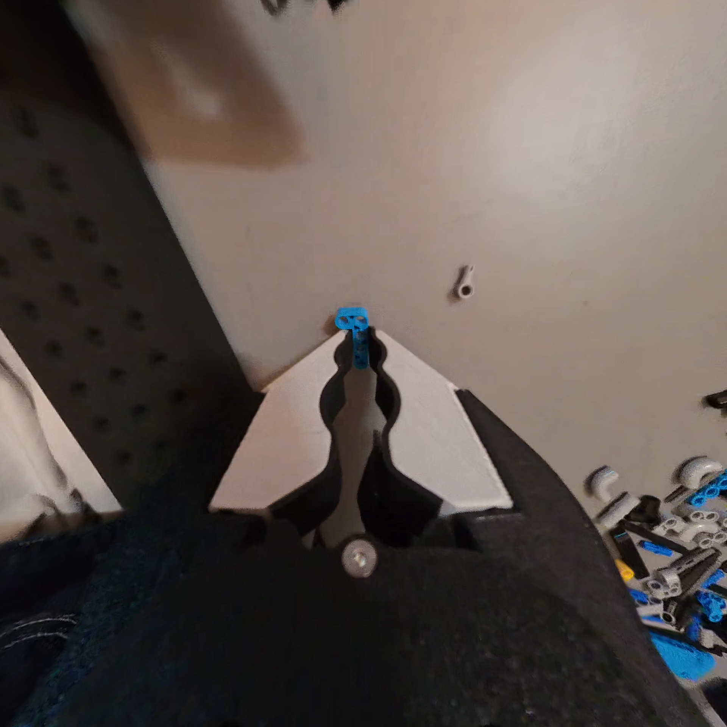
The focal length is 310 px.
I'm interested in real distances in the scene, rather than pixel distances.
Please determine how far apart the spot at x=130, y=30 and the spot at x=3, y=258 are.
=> 4.5 inches.
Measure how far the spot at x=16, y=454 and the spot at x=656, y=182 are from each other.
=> 15.4 inches.
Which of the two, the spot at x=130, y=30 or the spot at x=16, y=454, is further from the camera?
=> The spot at x=16, y=454.
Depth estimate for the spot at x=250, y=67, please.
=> 5.2 inches.
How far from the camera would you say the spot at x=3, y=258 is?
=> 5.4 inches.
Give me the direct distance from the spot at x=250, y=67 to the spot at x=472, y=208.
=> 4.5 inches.
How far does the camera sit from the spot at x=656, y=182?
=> 5.4 inches.
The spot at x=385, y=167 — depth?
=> 5.5 inches.
